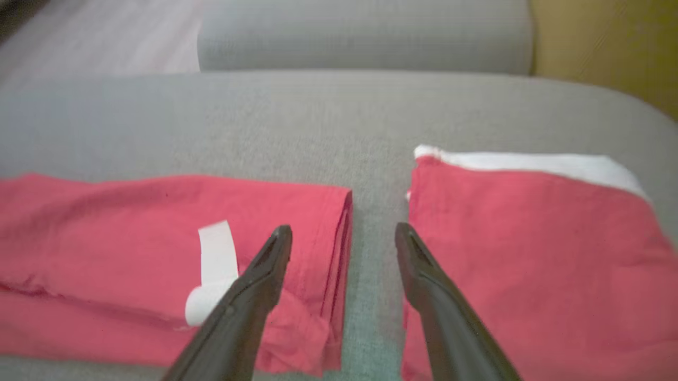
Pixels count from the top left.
Along the viewing direction, how far away is the spot at (476, 329)?
Answer: 6.4 cm.
If you measured straight from the spot at (95, 287) to the spot at (120, 20) with a ruler, what would you get?
Answer: 168.6 cm.
Depth-wise, the spot at (175, 97) or the spot at (372, 212): which comes first?
Answer: The spot at (372, 212).
